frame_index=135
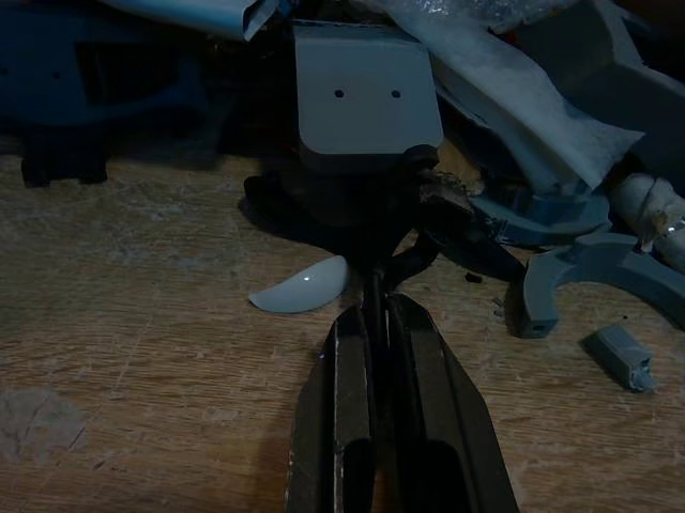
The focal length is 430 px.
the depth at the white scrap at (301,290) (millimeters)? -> 132 mm.
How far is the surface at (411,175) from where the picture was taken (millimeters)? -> 121 mm.
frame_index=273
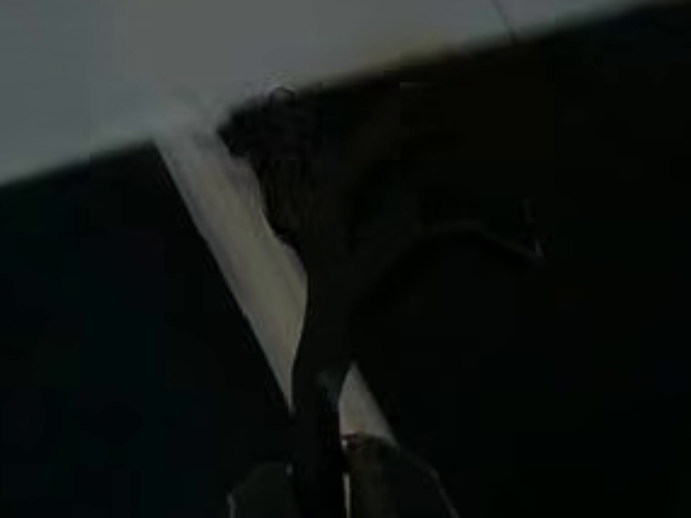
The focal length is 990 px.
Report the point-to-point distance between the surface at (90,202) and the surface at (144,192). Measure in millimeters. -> 43 mm.
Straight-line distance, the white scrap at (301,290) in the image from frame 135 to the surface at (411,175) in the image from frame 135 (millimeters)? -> 47 mm.
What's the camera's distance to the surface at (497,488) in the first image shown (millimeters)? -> 65 mm.
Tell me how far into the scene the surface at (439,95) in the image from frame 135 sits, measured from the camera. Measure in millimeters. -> 172 mm.
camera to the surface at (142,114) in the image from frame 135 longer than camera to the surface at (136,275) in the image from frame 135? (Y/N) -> Y.
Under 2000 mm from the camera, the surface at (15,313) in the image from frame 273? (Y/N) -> Y.
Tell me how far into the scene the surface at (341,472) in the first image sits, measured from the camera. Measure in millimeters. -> 64 mm.
